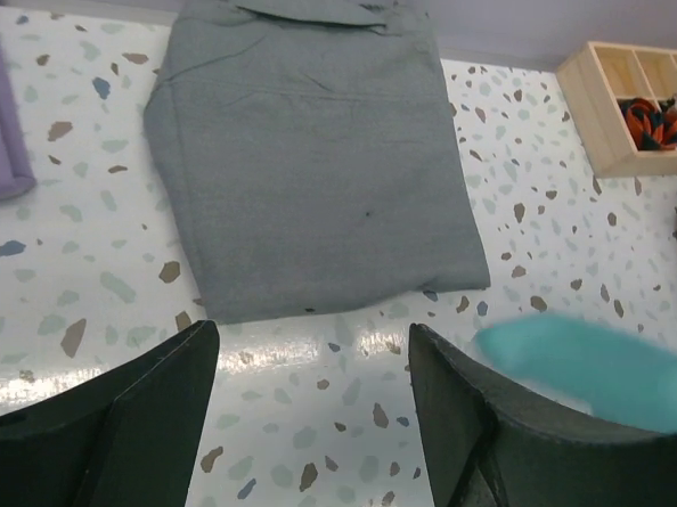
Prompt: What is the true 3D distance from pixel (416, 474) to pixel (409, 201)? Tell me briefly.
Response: Best guess: 238 mm.

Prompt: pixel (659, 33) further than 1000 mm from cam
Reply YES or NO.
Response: NO.

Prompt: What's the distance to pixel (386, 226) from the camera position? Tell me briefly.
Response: Depth: 402 mm.

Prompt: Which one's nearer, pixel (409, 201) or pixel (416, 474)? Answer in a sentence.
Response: Pixel (416, 474) is the nearer one.

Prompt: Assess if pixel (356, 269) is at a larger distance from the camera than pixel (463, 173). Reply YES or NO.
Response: NO.

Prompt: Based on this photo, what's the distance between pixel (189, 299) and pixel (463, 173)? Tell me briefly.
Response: Estimated: 292 mm.

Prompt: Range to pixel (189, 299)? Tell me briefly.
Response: Looks like 345 mm.

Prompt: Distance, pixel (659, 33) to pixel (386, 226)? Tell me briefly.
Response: Looks like 511 mm.

